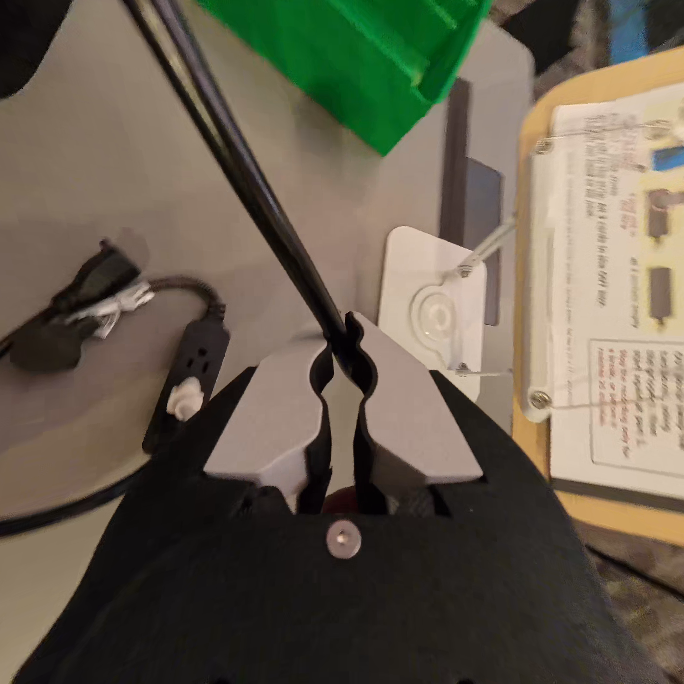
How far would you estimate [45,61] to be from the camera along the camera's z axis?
254 millimetres

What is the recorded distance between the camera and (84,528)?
0.233 metres

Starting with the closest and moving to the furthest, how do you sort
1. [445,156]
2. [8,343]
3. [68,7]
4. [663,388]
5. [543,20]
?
1. [663,388]
2. [8,343]
3. [68,7]
4. [445,156]
5. [543,20]

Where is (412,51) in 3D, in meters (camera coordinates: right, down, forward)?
(0.102, -0.421, 0.415)

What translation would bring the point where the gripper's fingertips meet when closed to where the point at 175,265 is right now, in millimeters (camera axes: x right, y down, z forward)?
(-162, -59, 125)

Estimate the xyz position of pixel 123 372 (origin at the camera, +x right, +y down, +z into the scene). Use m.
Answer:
(-0.193, 0.027, 0.254)

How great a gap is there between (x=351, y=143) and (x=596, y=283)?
1.035 ft

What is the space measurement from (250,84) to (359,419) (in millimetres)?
410

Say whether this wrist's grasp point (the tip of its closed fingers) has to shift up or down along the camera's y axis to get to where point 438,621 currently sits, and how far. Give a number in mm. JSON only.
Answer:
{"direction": "down", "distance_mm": 55}

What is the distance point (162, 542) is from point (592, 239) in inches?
11.32

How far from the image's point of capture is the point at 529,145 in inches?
9.42

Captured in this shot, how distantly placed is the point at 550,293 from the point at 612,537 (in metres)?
3.091

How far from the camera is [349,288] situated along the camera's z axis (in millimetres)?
345

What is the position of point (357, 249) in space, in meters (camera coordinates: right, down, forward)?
(0.019, -0.114, 0.354)

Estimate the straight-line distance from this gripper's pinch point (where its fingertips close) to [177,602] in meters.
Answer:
0.125

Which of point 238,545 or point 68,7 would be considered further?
point 68,7

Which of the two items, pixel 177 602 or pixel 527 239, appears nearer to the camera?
pixel 177 602

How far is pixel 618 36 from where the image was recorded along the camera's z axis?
2816 mm

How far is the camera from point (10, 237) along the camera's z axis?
234 mm

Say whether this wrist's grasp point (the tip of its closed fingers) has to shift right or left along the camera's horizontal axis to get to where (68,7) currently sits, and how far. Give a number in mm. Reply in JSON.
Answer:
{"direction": "left", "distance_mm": 252}

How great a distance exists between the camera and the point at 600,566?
6.764ft

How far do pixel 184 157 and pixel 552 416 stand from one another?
0.396 meters

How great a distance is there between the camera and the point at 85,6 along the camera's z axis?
10.58 inches

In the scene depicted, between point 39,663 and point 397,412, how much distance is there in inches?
2.92

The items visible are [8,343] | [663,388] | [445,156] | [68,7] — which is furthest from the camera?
[445,156]

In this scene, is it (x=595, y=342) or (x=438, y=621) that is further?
(x=595, y=342)

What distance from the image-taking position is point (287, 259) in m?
0.091
